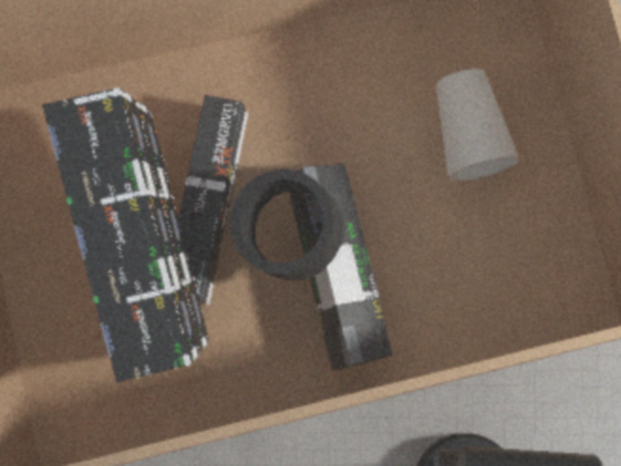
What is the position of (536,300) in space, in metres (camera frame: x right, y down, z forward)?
(0.226, 0.067, 0.956)

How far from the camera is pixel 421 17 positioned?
1.016 meters

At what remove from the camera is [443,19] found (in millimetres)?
1014

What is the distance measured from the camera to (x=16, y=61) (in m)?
0.968

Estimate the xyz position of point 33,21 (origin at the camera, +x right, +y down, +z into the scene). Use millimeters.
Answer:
(-240, -183, 896)

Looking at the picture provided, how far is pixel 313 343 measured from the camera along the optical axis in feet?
3.152

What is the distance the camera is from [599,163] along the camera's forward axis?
2.967ft

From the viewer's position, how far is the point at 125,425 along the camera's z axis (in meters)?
0.957

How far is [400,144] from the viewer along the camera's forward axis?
992 millimetres

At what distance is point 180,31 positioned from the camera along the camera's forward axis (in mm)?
978

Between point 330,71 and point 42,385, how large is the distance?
0.421m

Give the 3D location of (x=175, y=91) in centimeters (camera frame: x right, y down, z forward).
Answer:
(-13.5, -14.1, 101.5)

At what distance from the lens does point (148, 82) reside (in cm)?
101.8
